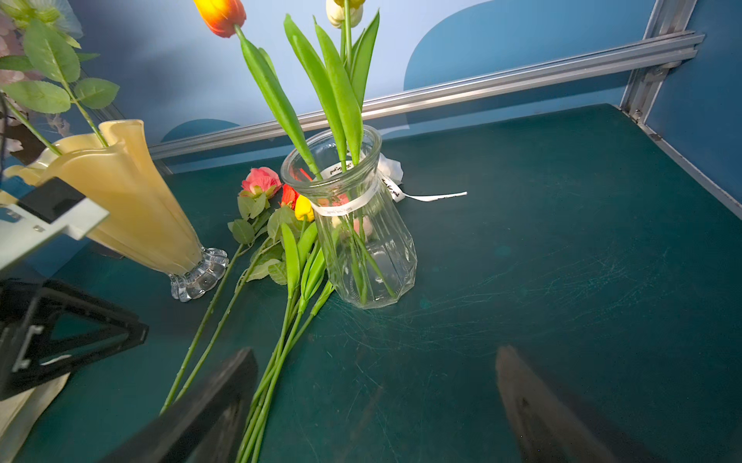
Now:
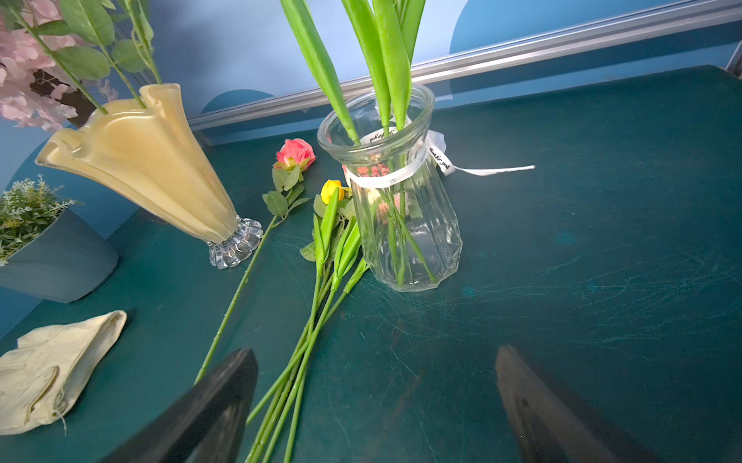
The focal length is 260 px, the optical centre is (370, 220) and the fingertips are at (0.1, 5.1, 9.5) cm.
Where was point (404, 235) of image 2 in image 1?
[364, 256]
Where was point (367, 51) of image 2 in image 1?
[323, 100]
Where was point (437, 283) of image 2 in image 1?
[396, 298]
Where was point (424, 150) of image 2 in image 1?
[377, 181]
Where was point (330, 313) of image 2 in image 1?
[297, 335]
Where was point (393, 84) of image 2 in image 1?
[347, 127]
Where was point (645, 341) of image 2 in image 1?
[565, 333]
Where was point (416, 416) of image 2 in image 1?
[380, 424]
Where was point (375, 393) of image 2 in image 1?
[342, 408]
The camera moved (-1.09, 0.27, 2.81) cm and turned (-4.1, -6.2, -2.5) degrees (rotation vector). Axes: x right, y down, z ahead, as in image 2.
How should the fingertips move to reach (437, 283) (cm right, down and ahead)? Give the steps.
In image 1: (396, 298)
Lens distortion: small
Corrected for the turn = (396, 298) rotated by (4.1, 6.2, 2.5) degrees = (421, 281)
Parallax in x = 421 - 437 = -16 px
Pixels from centre = 421 - 370 = 51 px
Depth = (focal length * move right - pixels from centre * move ahead) / parallax = (260 * (-1.09) - 51 * 2.81) / (-16) = (-283.4 - 143.31) / (-16) = -426.71 / (-16) = 26.7 cm
Right of the camera ≈ 6.8 cm
Down from the camera ≈ 6.0 cm
From the fingertips = (right, down, depth) - fingertips = (6.8, 6.0, 26.7) - (0.1, 5.1, 9.5) = (6.7, 0.9, 17.2) cm
Is that point where the fingertips would close? no
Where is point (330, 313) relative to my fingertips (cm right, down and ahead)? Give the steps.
In image 1: (297, 335)
Lens distortion: small
Corrected for the turn = (297, 335) rotated by (4.1, 6.2, 2.5) degrees = (324, 308)
Parallax in x = 324 - 330 = -6 px, too small to triangulate
Estimated depth ≈ 30.6 cm
Right of the camera ≈ -4.8 cm
Down from the camera ≈ 10.2 cm
From the fingertips = (right, down, depth) - fingertips = (-4.8, 10.2, 30.6) - (0.1, 5.1, 9.5) = (-4.9, 5.1, 21.1) cm
Is that point where the fingertips would close? no
